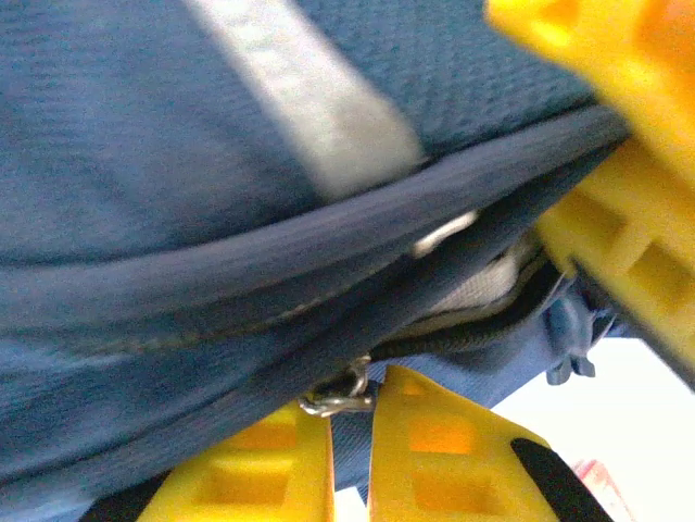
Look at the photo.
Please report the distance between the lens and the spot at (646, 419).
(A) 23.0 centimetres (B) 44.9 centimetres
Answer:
A
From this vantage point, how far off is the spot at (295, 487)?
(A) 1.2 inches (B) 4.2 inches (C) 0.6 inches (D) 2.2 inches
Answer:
D
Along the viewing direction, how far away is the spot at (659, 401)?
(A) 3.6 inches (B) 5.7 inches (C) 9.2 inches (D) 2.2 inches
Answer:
C
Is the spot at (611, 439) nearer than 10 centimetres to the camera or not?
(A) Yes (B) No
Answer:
B
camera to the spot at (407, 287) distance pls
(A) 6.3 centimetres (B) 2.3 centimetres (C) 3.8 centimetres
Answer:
A
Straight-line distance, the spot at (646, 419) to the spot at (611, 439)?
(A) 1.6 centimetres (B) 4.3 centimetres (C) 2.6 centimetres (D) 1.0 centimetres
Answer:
C
